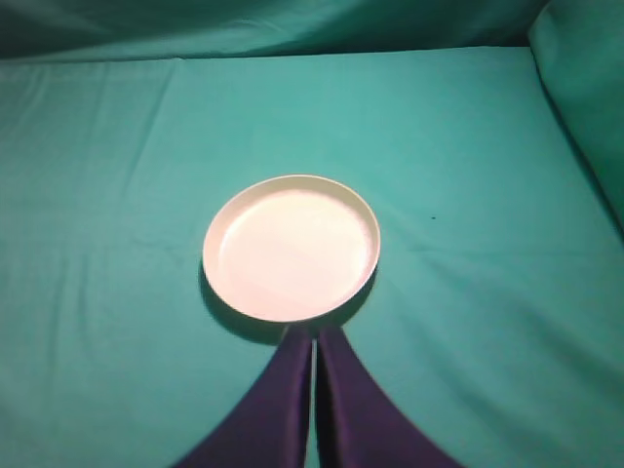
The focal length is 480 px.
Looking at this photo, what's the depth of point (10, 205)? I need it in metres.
0.601 metres or so.
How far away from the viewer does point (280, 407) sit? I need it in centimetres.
Point (280, 407) sits about 7.9 centimetres away.
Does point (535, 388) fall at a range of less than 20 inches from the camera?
Yes
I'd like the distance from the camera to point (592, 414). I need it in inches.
Point (592, 414) sits about 15.1 inches away.
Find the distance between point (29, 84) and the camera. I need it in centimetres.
Somewhere near 76.7 centimetres.
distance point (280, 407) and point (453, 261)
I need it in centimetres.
They're about 43.1 centimetres apart.
